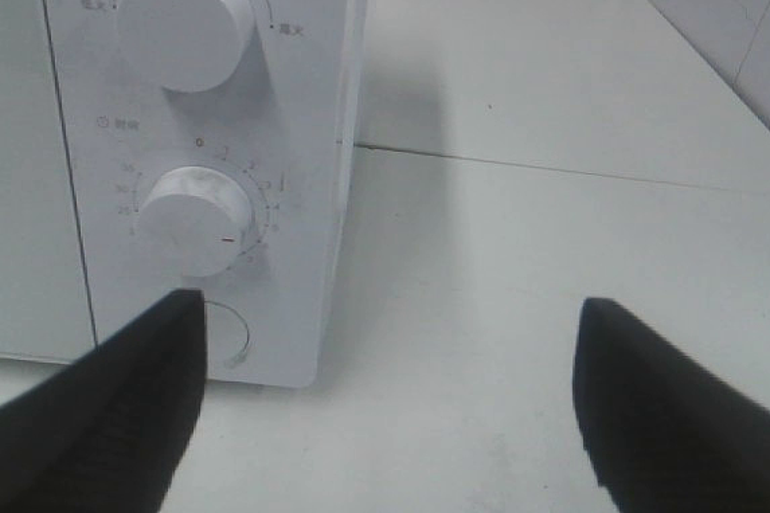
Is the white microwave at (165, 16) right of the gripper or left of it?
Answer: I'm going with left.
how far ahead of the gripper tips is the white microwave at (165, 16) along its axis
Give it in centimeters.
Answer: Estimated 9.5 cm.
